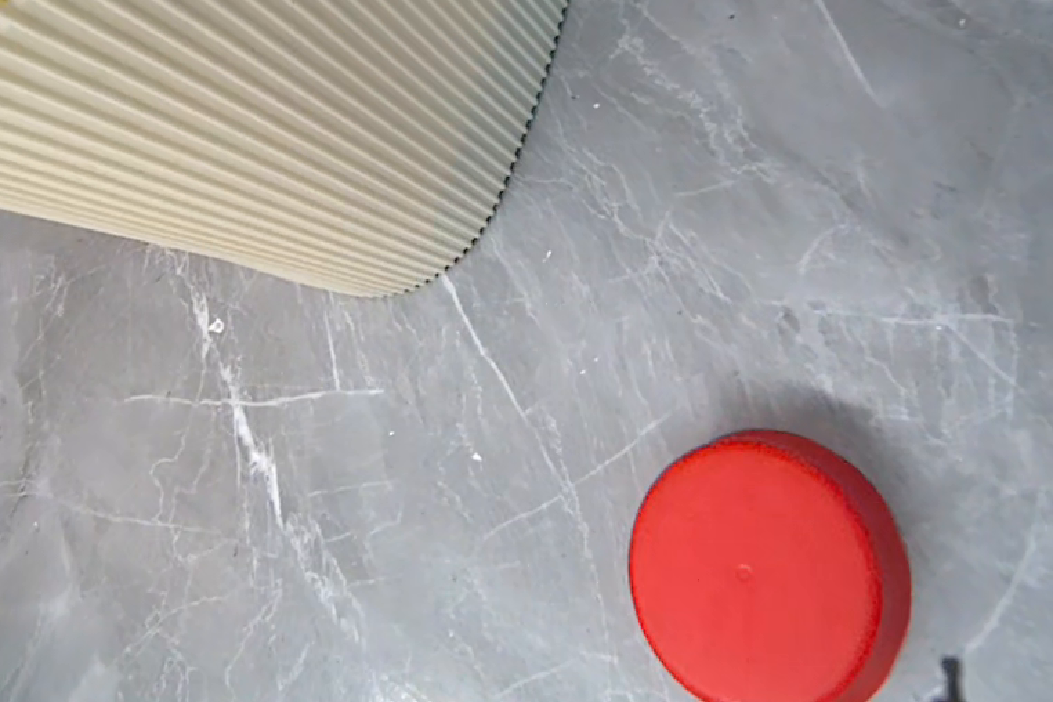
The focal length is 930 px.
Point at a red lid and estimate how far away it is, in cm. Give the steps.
Location: (769, 568)
Endpoints: (642, 624), (899, 538)
Span in the image = sqrt((899 - 642)^2 + (624 - 538)^2) = 271 px
Real span: about 6.9 cm
Depth = focal length * real span / span in the image = 930 * 6.9 / 271 = 23.7 cm
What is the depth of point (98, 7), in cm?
18.9
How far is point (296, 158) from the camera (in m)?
0.255
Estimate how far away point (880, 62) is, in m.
0.286
